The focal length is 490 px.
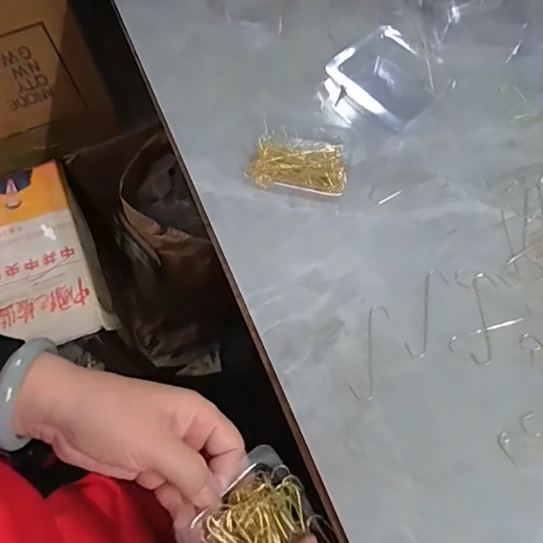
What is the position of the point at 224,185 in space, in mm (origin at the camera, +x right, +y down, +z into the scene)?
(-36, -66, 371)

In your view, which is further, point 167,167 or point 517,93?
point 167,167

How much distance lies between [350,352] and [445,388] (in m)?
0.063

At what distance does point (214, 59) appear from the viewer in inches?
16.62

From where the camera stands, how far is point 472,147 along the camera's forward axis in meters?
0.379

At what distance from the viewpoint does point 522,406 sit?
0.304 metres

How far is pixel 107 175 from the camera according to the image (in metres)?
0.845

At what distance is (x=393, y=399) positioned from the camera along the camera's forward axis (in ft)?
1.015

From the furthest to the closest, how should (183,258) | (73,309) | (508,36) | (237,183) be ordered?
1. (183,258)
2. (73,309)
3. (508,36)
4. (237,183)

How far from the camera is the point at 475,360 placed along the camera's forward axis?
1.039 feet

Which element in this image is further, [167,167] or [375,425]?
[167,167]

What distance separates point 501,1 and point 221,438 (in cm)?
43.1

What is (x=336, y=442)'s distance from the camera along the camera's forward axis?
0.301 metres

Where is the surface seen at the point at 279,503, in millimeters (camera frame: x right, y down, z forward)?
(5, 139, 304)

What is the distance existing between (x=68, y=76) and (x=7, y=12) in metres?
0.234

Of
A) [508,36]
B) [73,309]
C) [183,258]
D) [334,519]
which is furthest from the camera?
[183,258]

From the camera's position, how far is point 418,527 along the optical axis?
28.1 cm

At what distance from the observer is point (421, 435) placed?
30.0cm

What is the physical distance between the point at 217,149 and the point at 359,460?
9.63 inches

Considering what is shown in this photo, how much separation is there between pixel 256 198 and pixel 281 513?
211 millimetres

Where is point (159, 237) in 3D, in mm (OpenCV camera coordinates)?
(-158, -49, 695)

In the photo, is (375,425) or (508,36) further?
(508,36)

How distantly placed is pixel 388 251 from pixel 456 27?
228 mm
